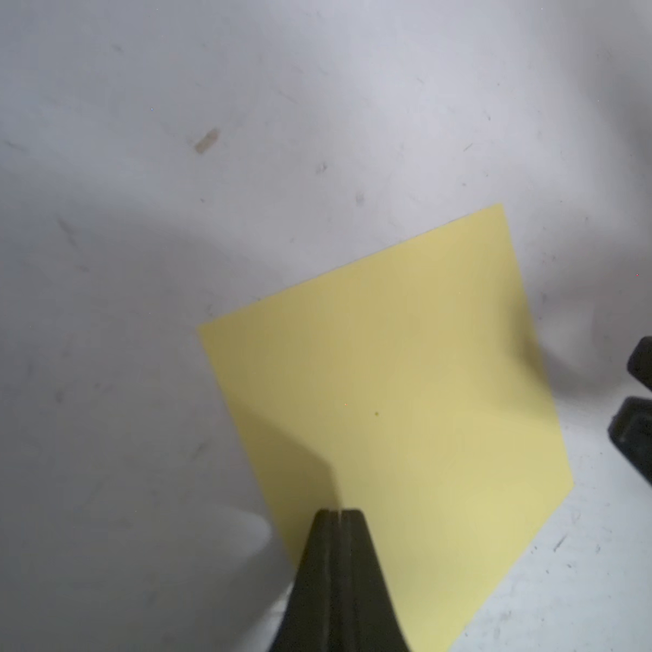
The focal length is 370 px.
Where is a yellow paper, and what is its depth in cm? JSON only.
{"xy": [382, 381], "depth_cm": 10.7}
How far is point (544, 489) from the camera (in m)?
0.143
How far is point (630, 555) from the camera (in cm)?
17.5
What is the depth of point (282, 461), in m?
0.093
